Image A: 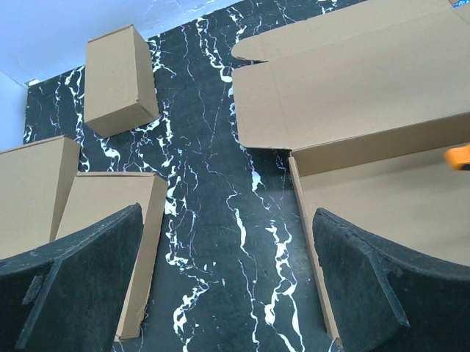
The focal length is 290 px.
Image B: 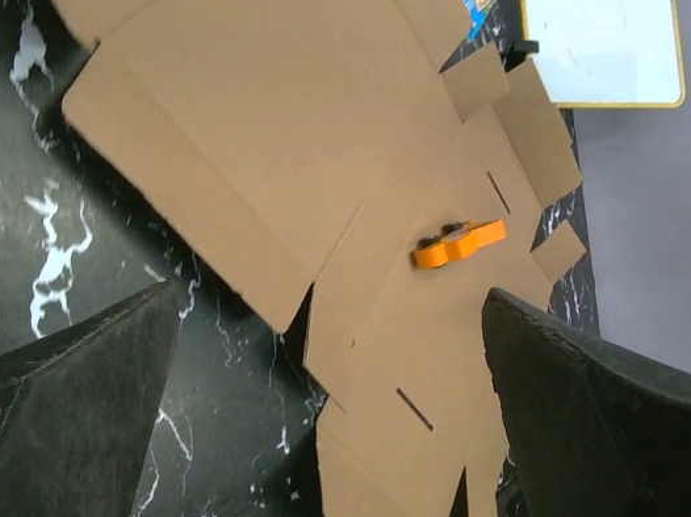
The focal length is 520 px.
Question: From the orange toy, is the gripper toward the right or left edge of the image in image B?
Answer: left

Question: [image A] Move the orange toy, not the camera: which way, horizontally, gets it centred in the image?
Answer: left

